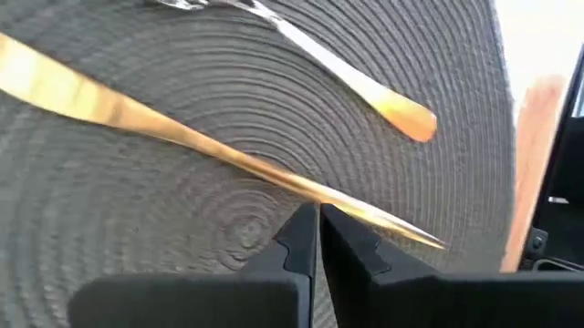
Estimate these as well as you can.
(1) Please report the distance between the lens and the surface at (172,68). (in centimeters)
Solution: 9.7 cm.
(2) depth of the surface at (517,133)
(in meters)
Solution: 0.195 m.
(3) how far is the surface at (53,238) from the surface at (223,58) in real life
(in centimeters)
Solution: 7.9 cm.
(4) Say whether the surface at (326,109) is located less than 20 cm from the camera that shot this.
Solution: Yes.
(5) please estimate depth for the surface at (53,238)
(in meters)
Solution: 0.090 m.
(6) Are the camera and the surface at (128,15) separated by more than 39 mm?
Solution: Yes.
